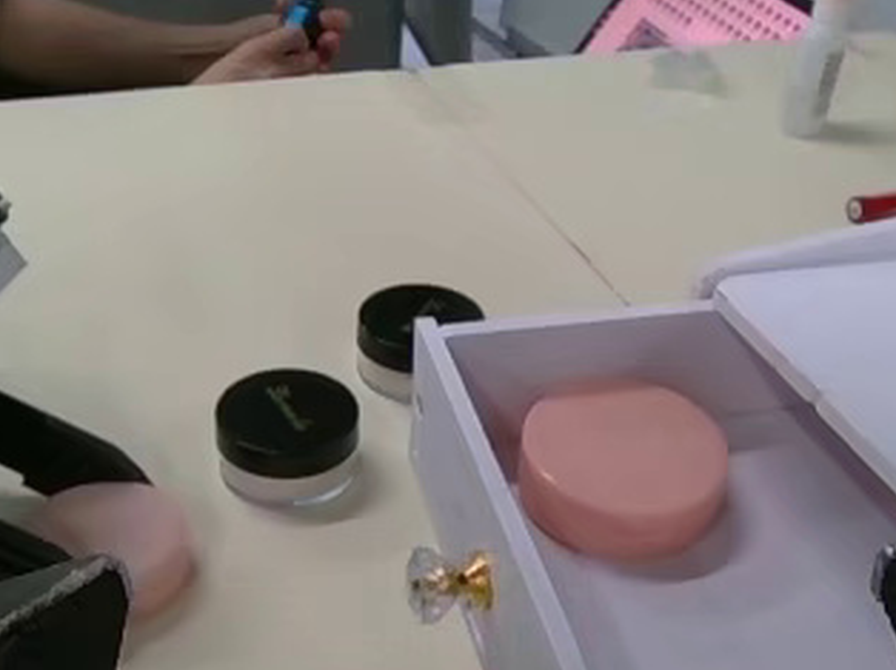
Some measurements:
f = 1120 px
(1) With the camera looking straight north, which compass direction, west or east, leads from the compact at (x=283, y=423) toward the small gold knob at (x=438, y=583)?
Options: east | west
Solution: east
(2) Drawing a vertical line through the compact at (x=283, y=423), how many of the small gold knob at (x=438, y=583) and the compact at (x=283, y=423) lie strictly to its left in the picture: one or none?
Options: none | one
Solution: none
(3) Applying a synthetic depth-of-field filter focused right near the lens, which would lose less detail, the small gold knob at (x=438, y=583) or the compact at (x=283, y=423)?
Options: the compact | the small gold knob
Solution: the small gold knob
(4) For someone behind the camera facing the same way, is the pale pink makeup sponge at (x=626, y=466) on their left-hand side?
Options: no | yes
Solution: no
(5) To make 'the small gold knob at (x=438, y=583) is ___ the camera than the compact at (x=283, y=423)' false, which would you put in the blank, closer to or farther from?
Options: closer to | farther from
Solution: farther from
